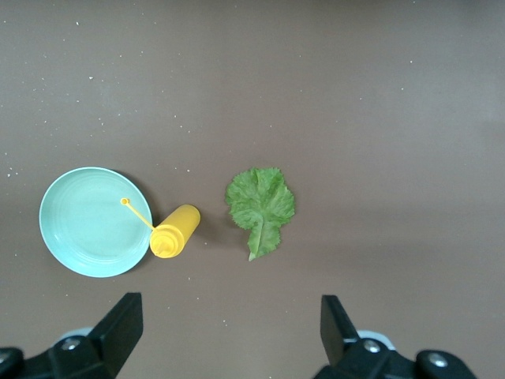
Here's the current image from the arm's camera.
If the bottle stays put, which way does the leaf go to reach it, right or left?
1: right
2: left
2: left
Does the leaf measure less than 2 inches in width?
1: No
2: Yes
1: No
